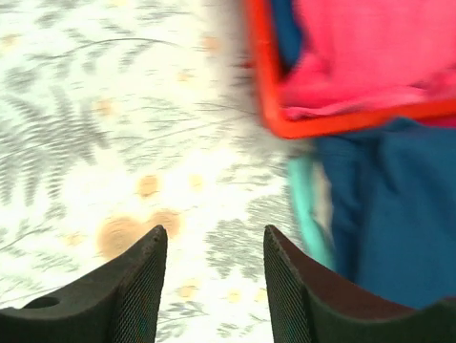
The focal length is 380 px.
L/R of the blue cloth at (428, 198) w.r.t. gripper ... right
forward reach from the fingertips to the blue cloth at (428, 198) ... 10 centimetres
